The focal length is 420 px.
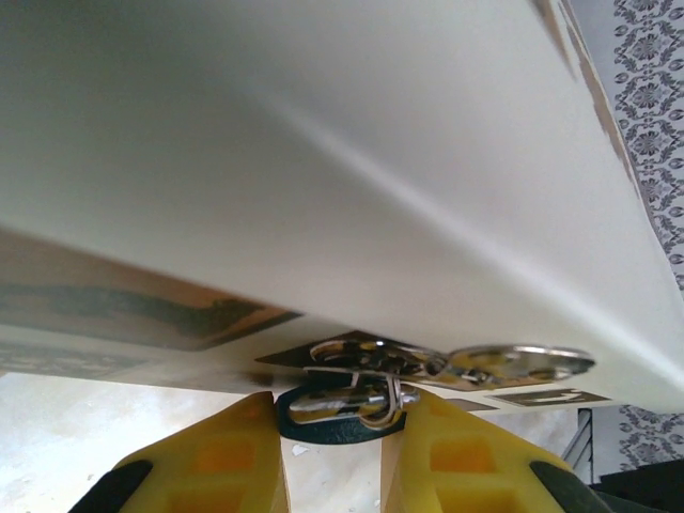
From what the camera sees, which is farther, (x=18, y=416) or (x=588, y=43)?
(x=588, y=43)

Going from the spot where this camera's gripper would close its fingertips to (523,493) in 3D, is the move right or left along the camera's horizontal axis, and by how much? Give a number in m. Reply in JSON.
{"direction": "right", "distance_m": 0.024}

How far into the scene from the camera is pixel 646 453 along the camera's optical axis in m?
0.567

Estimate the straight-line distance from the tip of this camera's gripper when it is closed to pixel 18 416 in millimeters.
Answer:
95

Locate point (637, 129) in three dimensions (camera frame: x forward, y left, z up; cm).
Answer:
(53.9, -39.3, 16.9)

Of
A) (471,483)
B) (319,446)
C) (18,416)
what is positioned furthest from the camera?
(319,446)

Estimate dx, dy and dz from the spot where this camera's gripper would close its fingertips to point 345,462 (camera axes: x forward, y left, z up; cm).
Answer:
(12.6, -0.5, -7.2)

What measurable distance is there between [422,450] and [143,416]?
0.114 m

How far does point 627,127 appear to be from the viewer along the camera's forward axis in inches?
21.49

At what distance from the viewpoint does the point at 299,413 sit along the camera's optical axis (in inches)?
2.96

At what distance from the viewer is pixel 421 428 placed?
0.073 metres

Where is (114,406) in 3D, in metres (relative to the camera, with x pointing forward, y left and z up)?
(0.137, 0.072, -0.048)

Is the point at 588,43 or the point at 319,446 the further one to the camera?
the point at 588,43

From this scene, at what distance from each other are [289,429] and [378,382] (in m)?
0.018

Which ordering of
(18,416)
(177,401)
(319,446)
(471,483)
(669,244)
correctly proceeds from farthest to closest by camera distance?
(669,244) > (319,446) > (177,401) > (18,416) > (471,483)

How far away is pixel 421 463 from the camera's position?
6.3 centimetres

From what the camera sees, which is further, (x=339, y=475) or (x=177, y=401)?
(x=339, y=475)

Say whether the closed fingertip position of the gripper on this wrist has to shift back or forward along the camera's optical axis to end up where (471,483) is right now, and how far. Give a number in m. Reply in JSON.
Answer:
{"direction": "back", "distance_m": 0.036}

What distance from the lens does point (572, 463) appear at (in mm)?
537

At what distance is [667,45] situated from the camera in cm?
51.2

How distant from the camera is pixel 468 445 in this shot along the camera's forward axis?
7.0 centimetres

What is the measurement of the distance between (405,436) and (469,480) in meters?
0.014

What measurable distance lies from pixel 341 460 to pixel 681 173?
22.05 inches

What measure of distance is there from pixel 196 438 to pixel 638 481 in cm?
18.9

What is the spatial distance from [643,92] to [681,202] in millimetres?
148

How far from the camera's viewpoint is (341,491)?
218 millimetres

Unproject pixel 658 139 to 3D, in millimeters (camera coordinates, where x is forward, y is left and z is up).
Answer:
(526, -410, 153)
